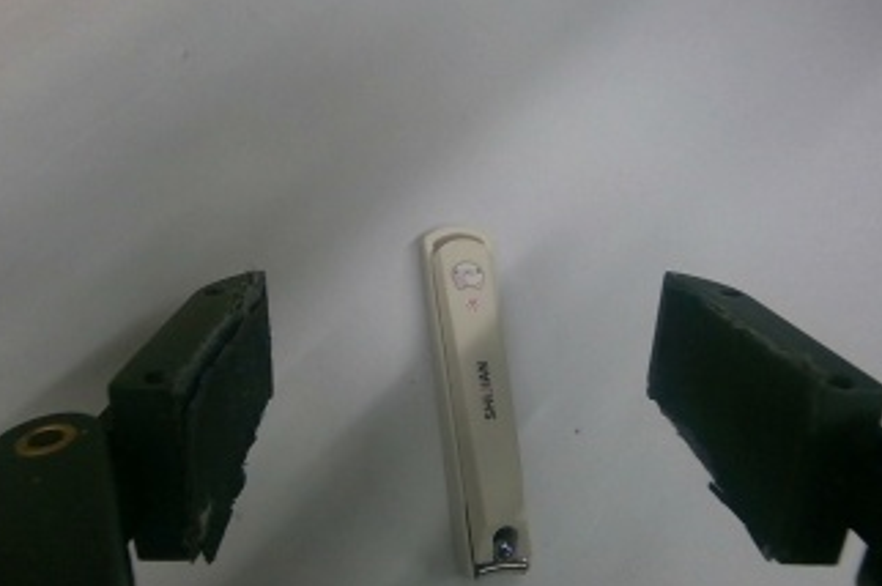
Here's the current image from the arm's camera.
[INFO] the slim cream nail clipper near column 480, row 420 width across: 0.6 in
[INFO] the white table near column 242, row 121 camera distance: 5.6 in
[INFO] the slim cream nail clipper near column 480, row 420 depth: 4.7 in
